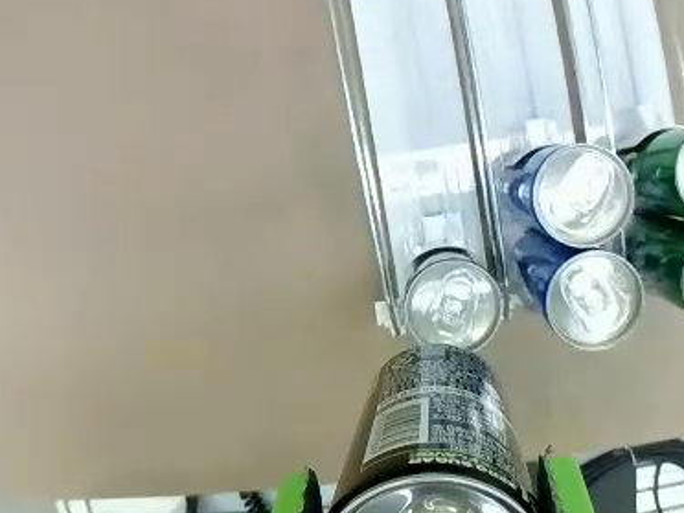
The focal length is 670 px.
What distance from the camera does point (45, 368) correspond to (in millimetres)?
519

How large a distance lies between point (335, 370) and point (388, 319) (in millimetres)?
58

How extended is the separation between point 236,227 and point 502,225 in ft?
0.624

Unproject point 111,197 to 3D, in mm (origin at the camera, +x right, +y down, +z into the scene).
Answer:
(-176, -47, 490)

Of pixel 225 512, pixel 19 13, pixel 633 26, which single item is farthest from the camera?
pixel 225 512

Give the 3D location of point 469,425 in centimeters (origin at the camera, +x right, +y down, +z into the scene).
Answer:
(3.0, 3.9, 15.0)

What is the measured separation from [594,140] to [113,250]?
36.5 cm

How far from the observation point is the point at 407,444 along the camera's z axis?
0.139 metres

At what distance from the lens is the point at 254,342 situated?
1.625ft

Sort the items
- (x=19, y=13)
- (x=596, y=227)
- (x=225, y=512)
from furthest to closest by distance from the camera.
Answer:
(x=225, y=512), (x=19, y=13), (x=596, y=227)

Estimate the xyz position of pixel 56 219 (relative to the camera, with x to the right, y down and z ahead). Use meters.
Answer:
(-0.227, -0.033, 0.498)

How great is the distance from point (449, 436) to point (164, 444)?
42.7 cm

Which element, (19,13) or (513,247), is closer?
(513,247)

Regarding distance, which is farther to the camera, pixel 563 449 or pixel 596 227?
pixel 563 449

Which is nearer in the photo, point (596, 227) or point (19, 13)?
point (596, 227)

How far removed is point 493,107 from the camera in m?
0.444

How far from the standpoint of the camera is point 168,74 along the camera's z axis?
47.1cm

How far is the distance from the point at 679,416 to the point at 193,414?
387 mm

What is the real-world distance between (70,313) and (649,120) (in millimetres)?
465

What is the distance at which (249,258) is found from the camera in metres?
0.485

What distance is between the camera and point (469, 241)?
1.503 feet

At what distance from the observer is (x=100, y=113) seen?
0.481 metres

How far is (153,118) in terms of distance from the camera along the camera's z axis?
1.565 feet
